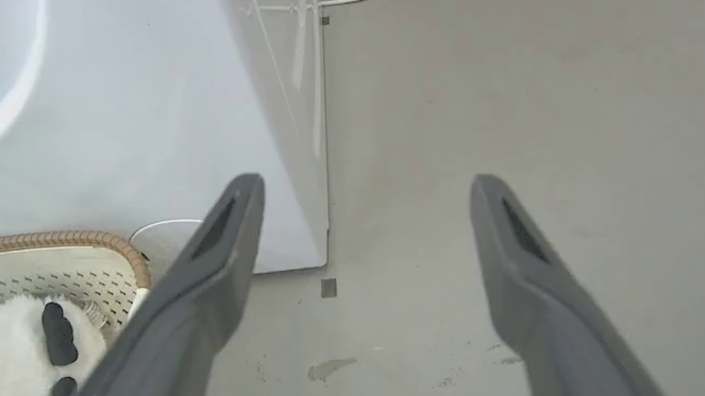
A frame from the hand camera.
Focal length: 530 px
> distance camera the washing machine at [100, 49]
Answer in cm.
31 centimeters, roughly.
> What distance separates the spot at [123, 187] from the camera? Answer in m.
The camera is 0.41 meters from the spot at [123, 187].
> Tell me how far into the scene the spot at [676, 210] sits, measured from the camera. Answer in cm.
About 56 centimeters.
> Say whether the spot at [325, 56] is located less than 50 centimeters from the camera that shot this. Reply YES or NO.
NO
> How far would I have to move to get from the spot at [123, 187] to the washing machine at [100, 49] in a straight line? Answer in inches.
roughly 5 inches
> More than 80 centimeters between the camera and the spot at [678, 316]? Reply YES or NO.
NO
